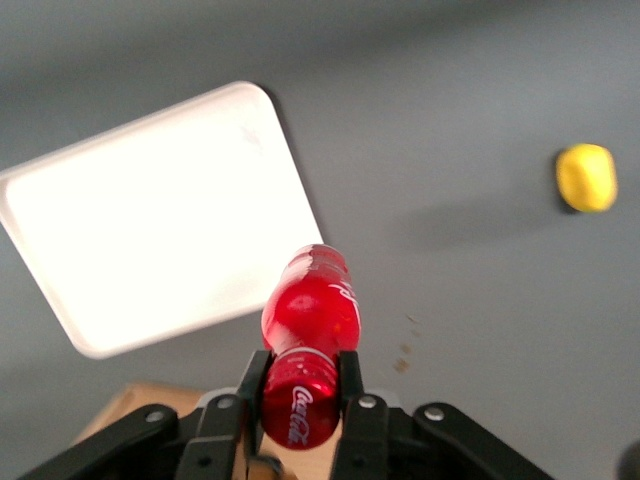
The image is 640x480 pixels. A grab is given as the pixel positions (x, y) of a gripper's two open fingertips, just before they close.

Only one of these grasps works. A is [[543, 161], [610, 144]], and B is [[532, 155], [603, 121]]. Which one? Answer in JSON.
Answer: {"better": "A", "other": "slips"}

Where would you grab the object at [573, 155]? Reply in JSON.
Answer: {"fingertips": [[545, 192], [615, 160]]}

